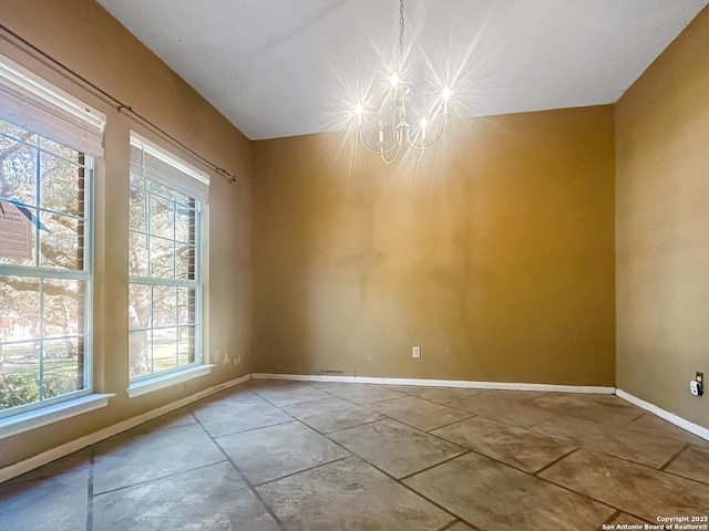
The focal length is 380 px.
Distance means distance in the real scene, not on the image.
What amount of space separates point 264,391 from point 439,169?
2.99 meters

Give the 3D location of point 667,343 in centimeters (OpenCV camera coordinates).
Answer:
(245, 61, 295)

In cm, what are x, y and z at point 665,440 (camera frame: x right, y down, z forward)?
(206, 116, 249)

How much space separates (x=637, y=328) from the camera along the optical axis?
3.36 metres

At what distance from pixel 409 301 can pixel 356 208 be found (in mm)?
1220

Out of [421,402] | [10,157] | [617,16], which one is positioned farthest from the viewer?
[421,402]

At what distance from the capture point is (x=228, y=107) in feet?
12.6

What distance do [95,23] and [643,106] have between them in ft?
14.2

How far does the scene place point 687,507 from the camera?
5.58 ft

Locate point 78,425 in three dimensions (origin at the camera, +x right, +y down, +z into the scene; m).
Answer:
(-1.70, 0.98, 2.31)

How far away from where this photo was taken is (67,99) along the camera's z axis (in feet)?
7.49

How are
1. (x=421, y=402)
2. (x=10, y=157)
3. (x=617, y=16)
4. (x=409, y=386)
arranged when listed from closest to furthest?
(x=10, y=157) → (x=617, y=16) → (x=421, y=402) → (x=409, y=386)

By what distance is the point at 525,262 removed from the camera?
392cm

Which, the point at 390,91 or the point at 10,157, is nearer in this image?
the point at 10,157

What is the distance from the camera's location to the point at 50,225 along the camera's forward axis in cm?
228

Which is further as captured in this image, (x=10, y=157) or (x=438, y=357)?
(x=438, y=357)

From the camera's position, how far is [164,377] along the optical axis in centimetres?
308

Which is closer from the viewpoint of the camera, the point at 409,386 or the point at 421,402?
the point at 421,402

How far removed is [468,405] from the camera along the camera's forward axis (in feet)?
10.9

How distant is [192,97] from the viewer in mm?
3475

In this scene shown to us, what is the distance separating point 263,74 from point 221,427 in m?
2.90

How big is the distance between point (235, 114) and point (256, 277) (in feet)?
6.04

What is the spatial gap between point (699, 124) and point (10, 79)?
168 inches
